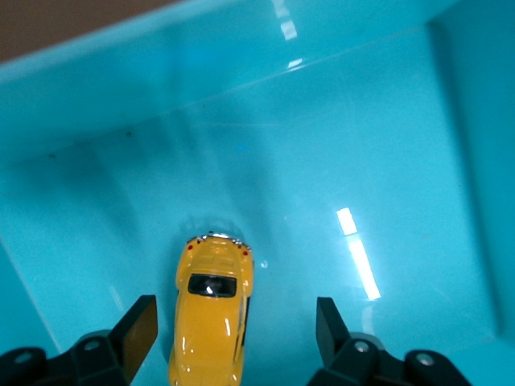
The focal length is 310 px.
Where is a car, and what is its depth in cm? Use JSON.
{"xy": [215, 268], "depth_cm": 17.4}
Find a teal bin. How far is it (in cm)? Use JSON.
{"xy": [333, 133], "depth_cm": 19.1}
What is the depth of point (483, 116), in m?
0.182
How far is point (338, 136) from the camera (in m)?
0.191
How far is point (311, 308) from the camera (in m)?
0.211
